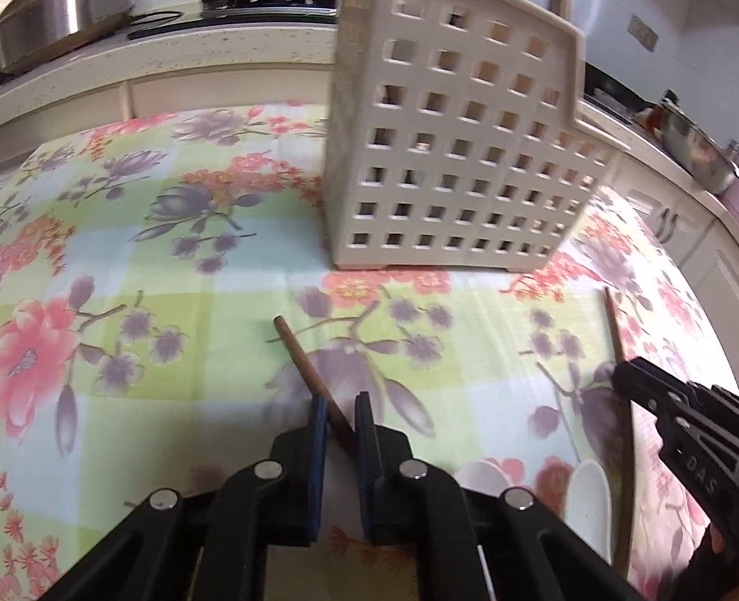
Estimate how far from the lens point (380, 592) is. (in inches)
3in
How far away does point (397, 100) sit from the point where this was shot in inches?
4in
What margin of depth does point (220, 243) have over point (569, 67) in inches?
3in
Is point (521, 272) nearer the camera than point (59, 385) is? (yes/no)
No
